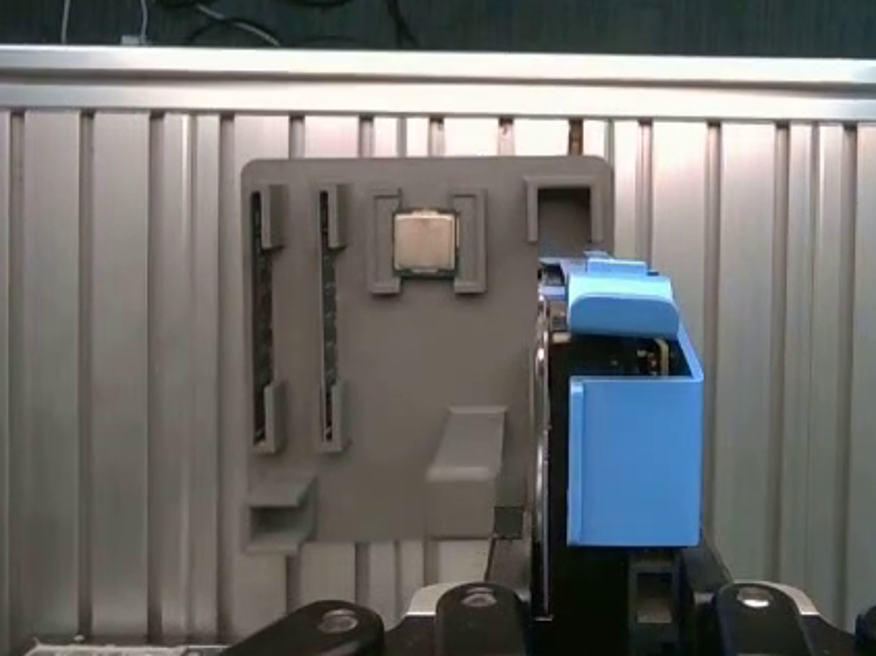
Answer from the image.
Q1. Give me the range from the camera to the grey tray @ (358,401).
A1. about 463 mm

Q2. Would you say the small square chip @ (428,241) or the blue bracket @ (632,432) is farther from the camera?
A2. the small square chip

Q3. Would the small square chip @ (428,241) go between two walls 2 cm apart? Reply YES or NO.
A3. NO

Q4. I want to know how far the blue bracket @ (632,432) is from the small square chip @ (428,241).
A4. about 347 mm

